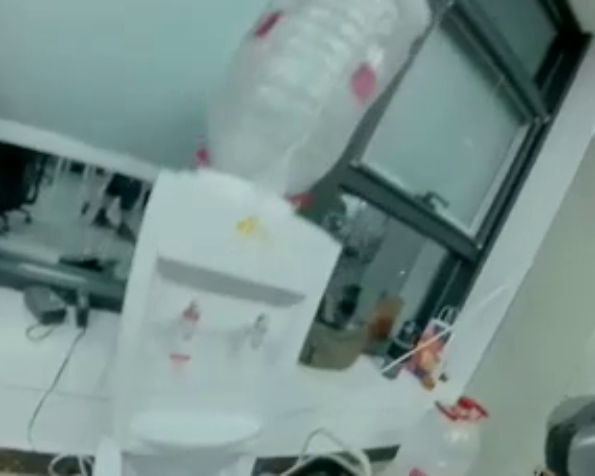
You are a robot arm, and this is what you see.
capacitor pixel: capacitor not visible
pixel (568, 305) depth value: 959 mm
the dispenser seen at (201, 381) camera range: 551 mm
